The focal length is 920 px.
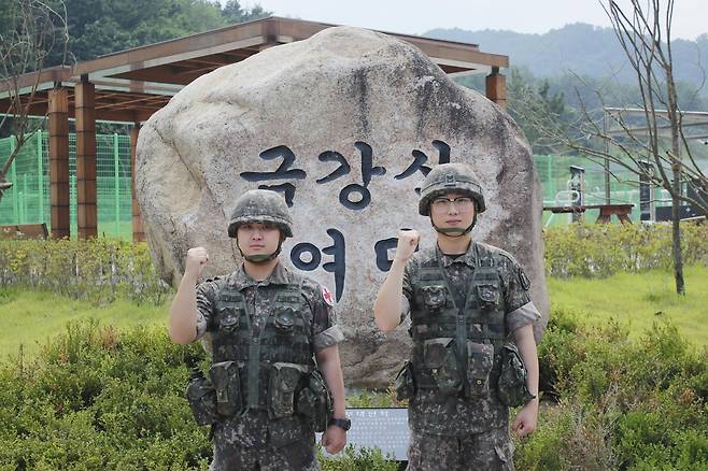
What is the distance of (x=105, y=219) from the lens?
1973 cm

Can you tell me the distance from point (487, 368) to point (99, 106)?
13.5m

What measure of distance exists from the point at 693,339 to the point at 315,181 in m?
3.69

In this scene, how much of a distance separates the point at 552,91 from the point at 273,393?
68.0 meters

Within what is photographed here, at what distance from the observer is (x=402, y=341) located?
5430 millimetres

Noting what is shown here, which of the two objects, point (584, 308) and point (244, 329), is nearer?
point (244, 329)

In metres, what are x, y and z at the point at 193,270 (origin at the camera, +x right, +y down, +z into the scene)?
(-0.52, 0.11, 2.94)

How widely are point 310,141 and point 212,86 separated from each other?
84 cm

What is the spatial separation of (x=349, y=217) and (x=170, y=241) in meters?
1.10

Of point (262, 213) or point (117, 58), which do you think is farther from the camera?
point (117, 58)

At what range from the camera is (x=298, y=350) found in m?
3.14

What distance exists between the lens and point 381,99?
563 cm

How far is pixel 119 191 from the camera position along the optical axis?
1994cm

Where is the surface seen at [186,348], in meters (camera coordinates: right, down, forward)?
(-1.12, 0.76, 6.13)

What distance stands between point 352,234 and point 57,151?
25.1 ft

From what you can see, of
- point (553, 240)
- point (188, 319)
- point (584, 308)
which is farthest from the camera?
point (553, 240)

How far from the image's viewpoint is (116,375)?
571cm

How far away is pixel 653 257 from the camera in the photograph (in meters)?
10.8

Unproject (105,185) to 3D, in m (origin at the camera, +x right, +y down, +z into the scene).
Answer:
(-5.39, -1.09, 19.95)

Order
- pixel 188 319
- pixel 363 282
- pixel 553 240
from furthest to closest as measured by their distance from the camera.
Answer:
pixel 553 240 > pixel 363 282 > pixel 188 319

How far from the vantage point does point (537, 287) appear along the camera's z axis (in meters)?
5.61

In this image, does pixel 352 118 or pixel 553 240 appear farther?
pixel 553 240

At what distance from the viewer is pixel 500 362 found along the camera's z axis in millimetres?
3246
